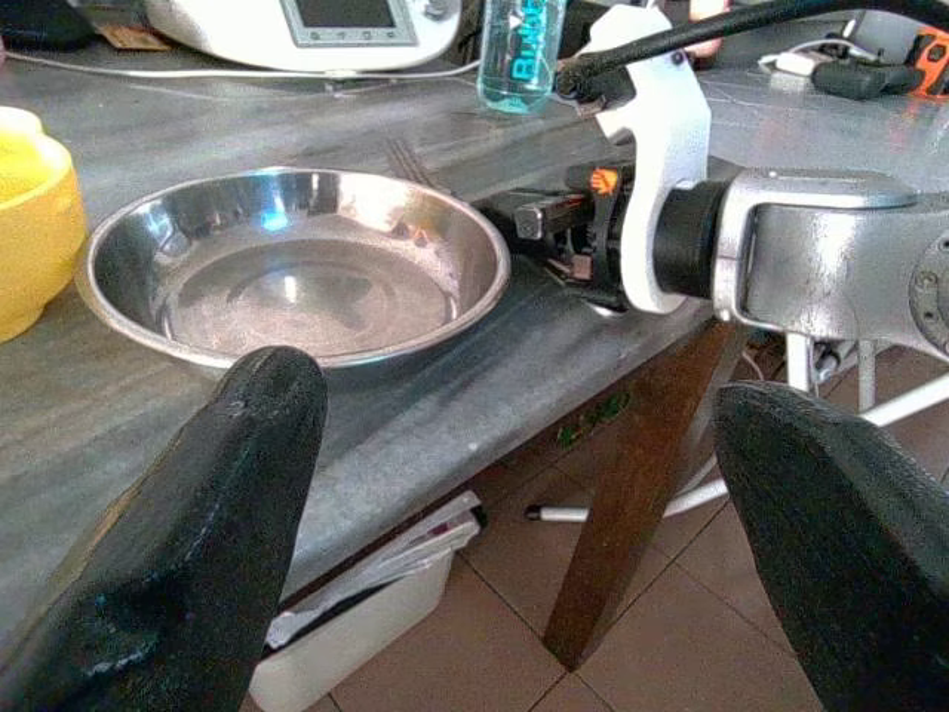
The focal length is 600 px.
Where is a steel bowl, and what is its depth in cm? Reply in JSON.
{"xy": [298, 273], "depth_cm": 26.8}
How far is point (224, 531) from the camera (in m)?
0.06
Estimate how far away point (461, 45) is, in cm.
65.7
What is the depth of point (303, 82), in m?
0.55
